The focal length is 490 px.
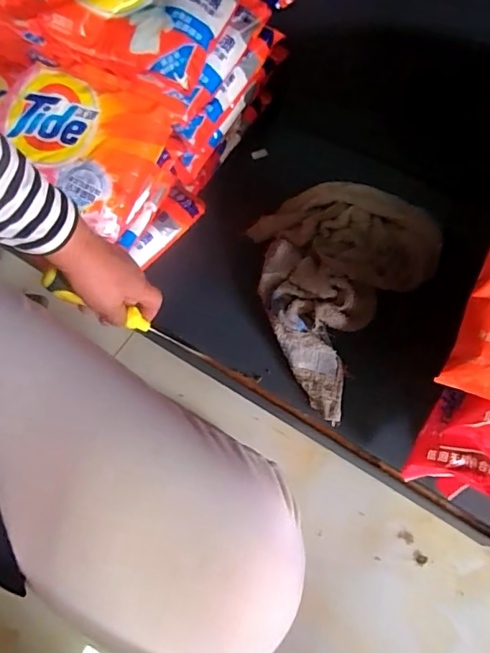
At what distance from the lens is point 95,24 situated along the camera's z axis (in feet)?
1.68

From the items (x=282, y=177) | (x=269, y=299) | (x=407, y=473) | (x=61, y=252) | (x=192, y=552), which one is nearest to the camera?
(x=192, y=552)

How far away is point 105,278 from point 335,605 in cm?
47.2

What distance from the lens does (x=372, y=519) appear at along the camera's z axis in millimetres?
628

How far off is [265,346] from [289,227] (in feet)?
0.48

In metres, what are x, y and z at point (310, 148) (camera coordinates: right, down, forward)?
(0.093, -0.256, 0.706)

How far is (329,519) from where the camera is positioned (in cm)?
63.2

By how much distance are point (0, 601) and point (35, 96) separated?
1.964 ft

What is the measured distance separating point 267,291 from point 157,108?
0.23 meters

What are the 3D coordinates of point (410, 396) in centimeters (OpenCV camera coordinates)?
(17.4, 7.4, 51.8)

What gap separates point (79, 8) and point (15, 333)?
1.273ft

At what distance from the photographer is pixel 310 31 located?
577 millimetres

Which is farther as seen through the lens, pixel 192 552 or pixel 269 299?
pixel 269 299

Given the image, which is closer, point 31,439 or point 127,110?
point 31,439

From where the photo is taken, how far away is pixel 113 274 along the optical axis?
443 millimetres

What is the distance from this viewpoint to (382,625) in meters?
0.59

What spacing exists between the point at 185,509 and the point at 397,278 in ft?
1.32

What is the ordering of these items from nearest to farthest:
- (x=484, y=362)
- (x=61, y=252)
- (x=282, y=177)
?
(x=484, y=362) → (x=61, y=252) → (x=282, y=177)

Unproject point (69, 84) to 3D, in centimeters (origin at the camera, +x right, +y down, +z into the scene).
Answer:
(-18.3, -25.3, 51.4)

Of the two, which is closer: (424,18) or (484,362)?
(484,362)

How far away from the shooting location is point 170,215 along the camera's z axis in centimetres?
61.7

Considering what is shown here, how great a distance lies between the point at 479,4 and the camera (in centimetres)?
44.4

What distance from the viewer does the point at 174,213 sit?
61.7 centimetres
